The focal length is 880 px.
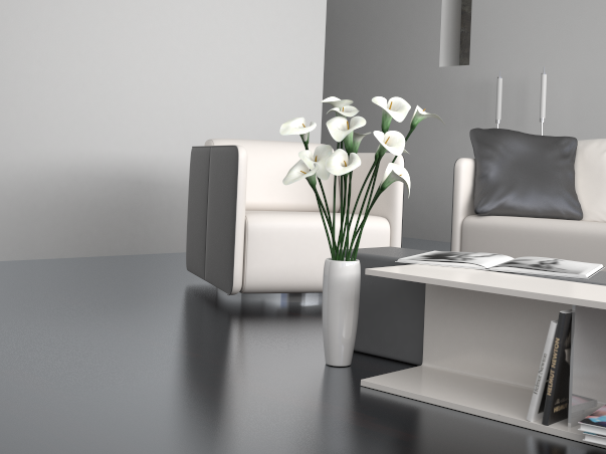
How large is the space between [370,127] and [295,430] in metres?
6.21

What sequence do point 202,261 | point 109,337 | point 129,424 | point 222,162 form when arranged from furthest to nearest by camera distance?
point 202,261 > point 222,162 > point 109,337 > point 129,424

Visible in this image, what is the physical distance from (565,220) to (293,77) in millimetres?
2718

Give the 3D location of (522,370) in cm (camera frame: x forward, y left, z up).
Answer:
(240, -59, -38)

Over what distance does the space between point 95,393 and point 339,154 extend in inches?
34.2

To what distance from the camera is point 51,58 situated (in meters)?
4.97

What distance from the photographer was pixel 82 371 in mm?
2474

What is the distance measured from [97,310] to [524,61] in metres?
4.55

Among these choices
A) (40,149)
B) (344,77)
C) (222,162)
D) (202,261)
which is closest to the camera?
(222,162)

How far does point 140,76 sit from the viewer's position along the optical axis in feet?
17.7

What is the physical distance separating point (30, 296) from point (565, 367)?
239cm

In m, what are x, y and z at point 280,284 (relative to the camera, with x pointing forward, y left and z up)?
(3.67, 0.09, -0.23)

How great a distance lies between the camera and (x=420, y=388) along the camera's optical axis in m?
2.35

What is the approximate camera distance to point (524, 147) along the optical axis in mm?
4426

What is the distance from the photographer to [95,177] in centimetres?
524

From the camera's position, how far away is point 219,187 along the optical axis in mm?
3793

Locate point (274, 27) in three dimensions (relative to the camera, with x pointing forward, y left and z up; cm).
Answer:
(612, 20, 140)

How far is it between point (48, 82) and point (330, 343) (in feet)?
9.90

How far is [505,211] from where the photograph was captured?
14.1 ft

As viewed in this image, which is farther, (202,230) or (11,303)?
(202,230)

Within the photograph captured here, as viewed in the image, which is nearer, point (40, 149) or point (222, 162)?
point (222, 162)

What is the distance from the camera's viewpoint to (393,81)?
7821 mm
